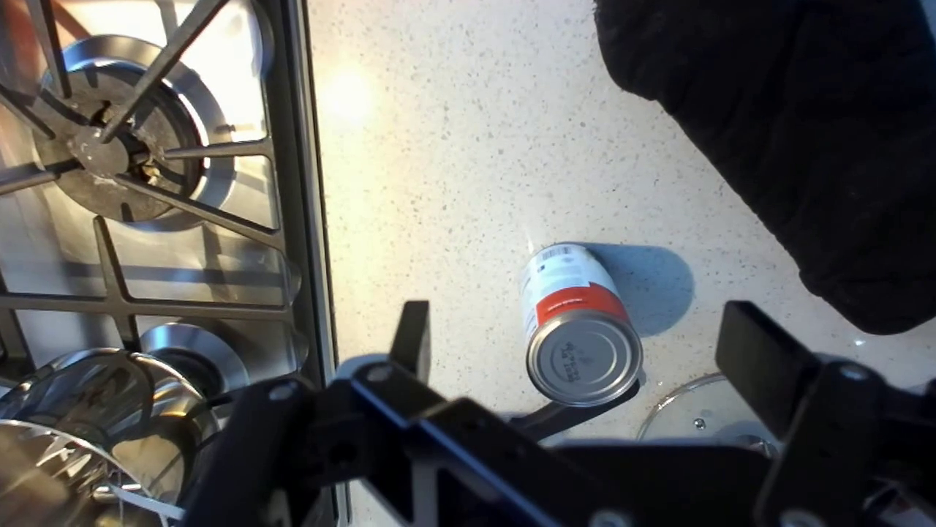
Input: Before the grasp: does the can fit within a 6 inches grip aperture? Reply YES or NO.
Output: YES
